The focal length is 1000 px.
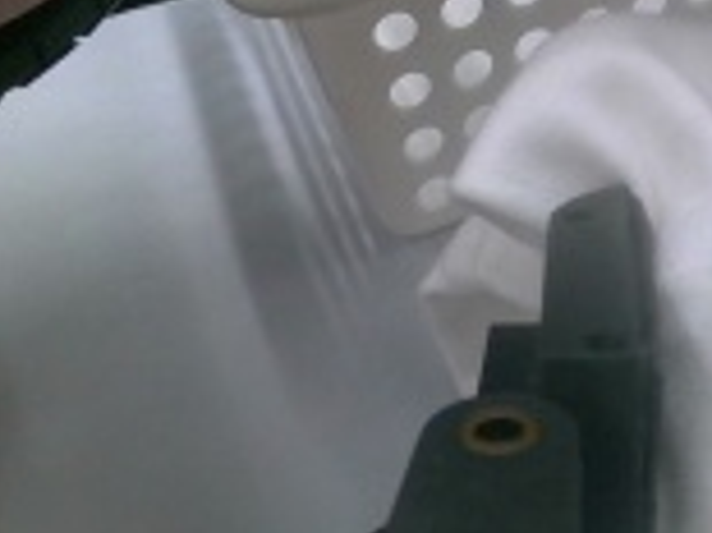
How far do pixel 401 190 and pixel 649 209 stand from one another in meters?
0.12

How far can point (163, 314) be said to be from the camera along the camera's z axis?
0.25m

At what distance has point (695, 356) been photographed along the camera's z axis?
86 millimetres

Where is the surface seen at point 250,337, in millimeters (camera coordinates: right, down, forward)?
(-22, 16, 237)

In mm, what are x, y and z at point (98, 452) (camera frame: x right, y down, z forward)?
(-51, 38, 226)

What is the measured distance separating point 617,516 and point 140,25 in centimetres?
29.4

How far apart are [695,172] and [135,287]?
0.559ft

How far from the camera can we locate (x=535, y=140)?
135mm

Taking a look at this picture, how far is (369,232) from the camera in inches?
9.79

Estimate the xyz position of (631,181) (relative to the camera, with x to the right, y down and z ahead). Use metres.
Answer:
(0.033, -0.010, 0.117)

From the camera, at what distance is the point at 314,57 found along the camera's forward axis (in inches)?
7.83

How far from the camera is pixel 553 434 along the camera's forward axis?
70 millimetres

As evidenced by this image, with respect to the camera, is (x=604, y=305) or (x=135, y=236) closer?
(x=604, y=305)

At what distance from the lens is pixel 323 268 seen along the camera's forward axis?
24.4 centimetres

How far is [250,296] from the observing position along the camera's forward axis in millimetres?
245

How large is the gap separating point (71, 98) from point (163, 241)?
7.7 centimetres

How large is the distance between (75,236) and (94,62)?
80mm

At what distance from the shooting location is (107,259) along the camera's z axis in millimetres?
266

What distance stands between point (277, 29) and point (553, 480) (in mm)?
270
